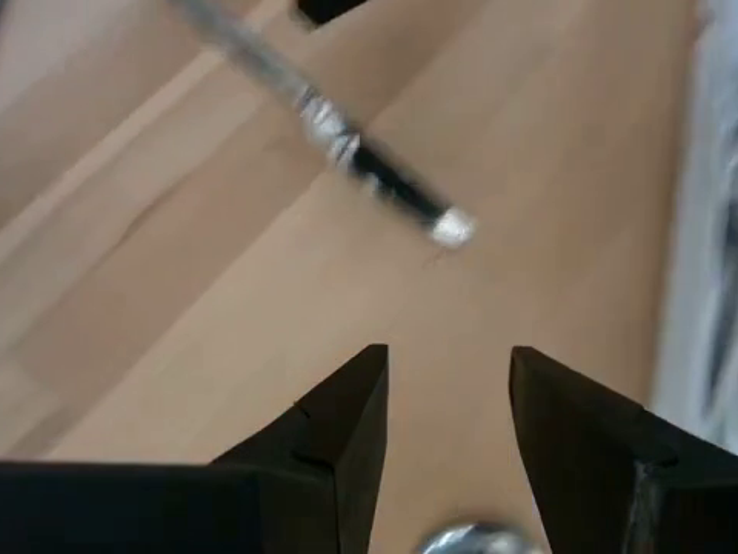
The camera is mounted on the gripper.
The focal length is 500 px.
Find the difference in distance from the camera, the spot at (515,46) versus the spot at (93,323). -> 4.5 cm.
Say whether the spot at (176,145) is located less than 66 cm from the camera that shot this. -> Yes.
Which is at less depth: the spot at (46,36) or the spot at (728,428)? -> The spot at (728,428).
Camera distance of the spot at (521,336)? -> 25.4 cm.
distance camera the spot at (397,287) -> 25.6 cm.
